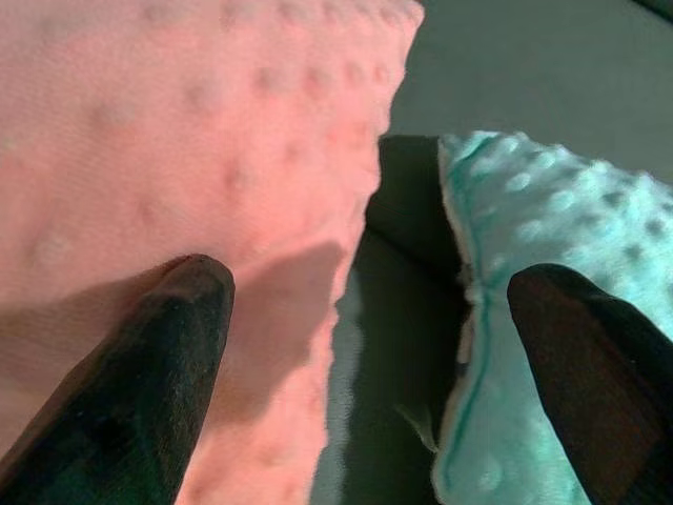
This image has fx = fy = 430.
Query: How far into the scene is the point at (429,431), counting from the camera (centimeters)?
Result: 18.4
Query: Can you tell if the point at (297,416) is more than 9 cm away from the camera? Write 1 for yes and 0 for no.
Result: 1
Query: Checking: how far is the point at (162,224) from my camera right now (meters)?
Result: 0.096
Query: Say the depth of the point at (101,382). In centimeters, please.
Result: 6.1
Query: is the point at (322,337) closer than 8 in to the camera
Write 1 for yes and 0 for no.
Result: 1
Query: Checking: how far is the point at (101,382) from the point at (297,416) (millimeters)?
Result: 78
